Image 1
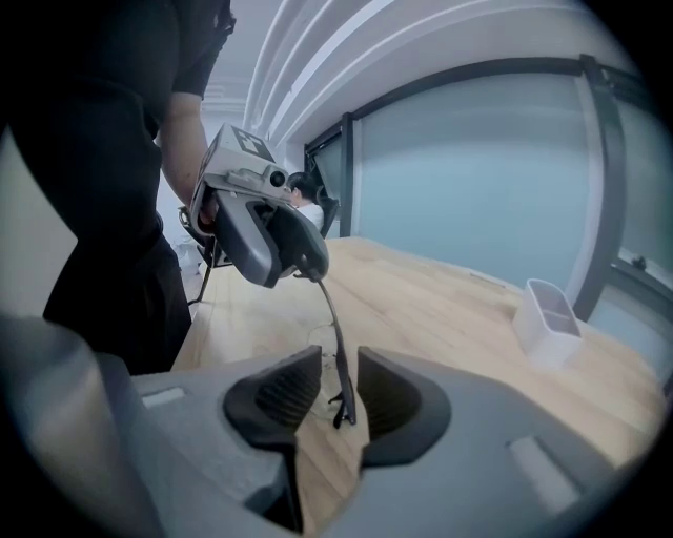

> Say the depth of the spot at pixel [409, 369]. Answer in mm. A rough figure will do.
Depth: 72 millimeters.
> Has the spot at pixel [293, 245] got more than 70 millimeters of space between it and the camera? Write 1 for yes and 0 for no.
1
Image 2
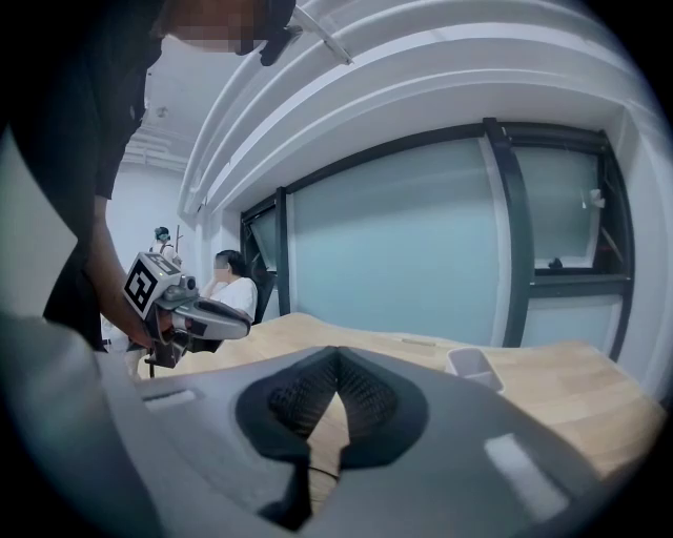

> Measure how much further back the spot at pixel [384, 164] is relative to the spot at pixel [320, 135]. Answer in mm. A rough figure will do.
That's about 139 millimeters.
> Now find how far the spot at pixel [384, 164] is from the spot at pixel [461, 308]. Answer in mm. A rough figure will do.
1021 millimeters
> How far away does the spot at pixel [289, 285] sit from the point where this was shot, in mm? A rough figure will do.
Estimated at 1510 millimeters.
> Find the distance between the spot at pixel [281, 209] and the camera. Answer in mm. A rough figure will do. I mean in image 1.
Somewhere near 158 millimeters.
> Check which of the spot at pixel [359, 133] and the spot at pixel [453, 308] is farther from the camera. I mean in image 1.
The spot at pixel [359, 133], I'd say.
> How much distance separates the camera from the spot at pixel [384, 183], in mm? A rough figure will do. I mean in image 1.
The spot at pixel [384, 183] sits about 1109 millimeters away.
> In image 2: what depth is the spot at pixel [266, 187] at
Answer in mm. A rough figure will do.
Roughly 1391 millimeters from the viewpoint.
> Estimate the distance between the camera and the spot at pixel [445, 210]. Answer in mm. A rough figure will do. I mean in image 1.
That's 789 millimeters.
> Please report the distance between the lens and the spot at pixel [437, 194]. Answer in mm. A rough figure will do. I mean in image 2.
Roughly 779 millimeters.
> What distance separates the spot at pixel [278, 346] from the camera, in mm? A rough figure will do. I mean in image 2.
I'd estimate 539 millimeters.
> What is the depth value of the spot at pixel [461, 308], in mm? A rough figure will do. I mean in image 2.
The spot at pixel [461, 308] sits about 744 millimeters away.
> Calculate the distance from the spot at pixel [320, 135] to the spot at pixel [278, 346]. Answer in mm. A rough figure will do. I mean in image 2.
I get 1148 millimeters.
